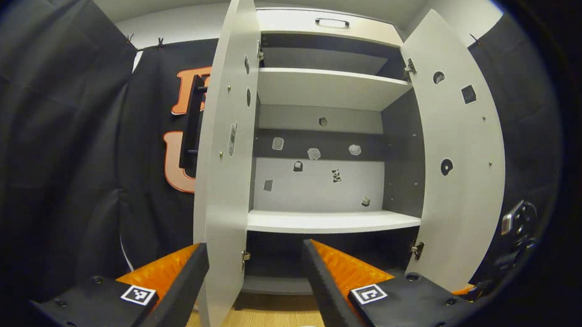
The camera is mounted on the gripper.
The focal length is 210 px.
Q: Looking at this photo, is the surface at [302, 219] or the surface at [126, 65] farther from where the picture was taken?
A: the surface at [126, 65]
Q: How far off is the surface at [259, 166] from whoever took this picture?
A: 71.4 cm
Q: Check if the surface at [130, 186] is closer to camera than the surface at [238, 10]. Return a boolean.
A: false
Q: How far off is the surface at [358, 34] from whoever took this picture?
A: 53.6 cm
Q: How far into the scene is the surface at [138, 51], counting from the camera?
A: 91.3 cm
Q: What is the Euclidean distance between the surface at [302, 219] and the surface at [138, 51]?
A: 158.3 cm
